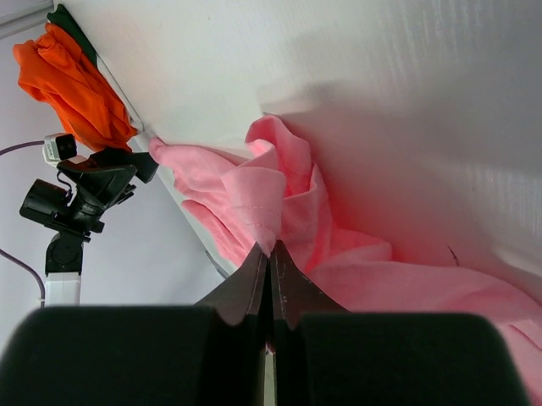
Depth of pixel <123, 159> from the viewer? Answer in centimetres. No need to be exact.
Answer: 61 cm.
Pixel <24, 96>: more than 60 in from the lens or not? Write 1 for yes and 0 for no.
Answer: 0
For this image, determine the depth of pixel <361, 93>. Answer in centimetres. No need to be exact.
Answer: 13 cm.
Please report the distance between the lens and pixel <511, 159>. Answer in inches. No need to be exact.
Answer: 4 in.
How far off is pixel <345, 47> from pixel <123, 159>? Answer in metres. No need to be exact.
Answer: 0.58 m.
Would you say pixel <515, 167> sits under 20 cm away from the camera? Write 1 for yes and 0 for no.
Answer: 1
